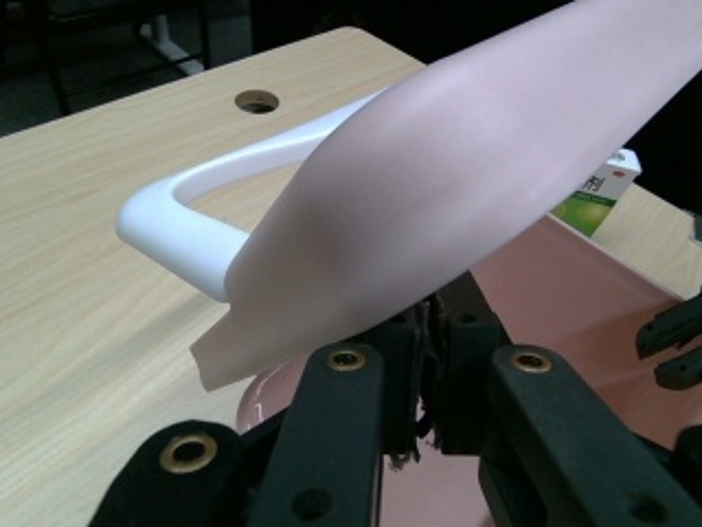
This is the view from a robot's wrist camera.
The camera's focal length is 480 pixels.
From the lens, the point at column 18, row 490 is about 26.8 cm away.
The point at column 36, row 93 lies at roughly 147.9 cm from the camera.
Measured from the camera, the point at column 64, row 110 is 121.0 cm away.
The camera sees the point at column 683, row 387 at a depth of 22.3 cm.
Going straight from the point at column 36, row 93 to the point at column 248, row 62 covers 124.5 cm.
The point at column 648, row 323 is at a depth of 24.6 cm.
